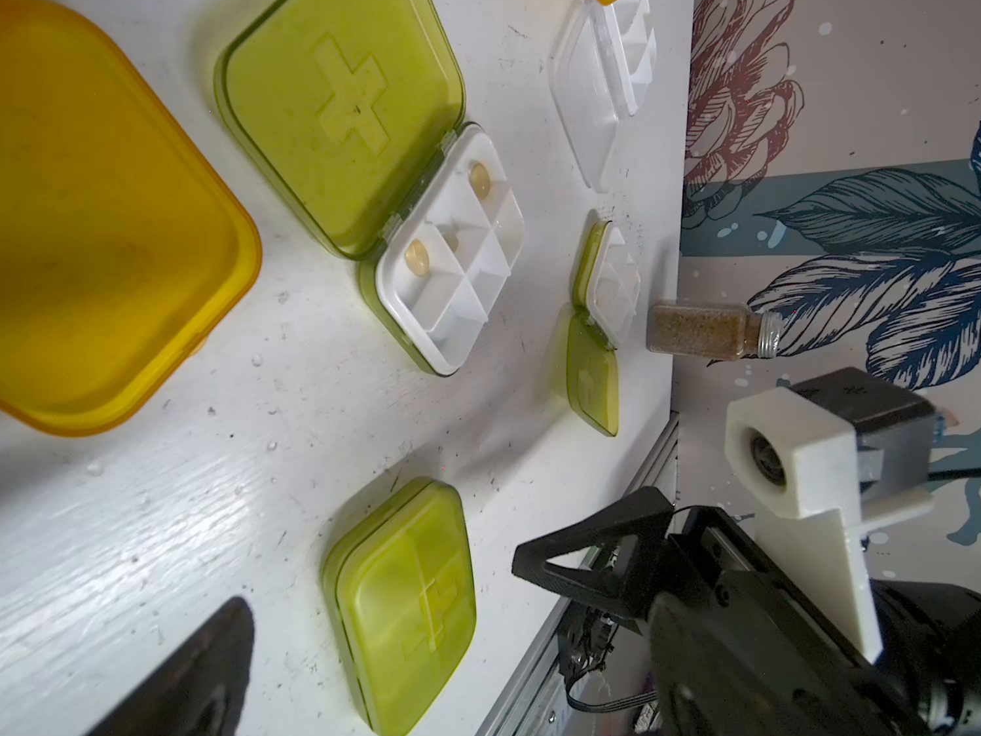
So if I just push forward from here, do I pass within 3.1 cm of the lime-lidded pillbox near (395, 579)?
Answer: No
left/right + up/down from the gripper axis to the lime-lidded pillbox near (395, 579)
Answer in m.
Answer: Left 0.022 m; down 0.070 m
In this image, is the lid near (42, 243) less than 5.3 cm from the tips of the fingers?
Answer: No
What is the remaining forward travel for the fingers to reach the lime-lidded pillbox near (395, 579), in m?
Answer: 0.064 m
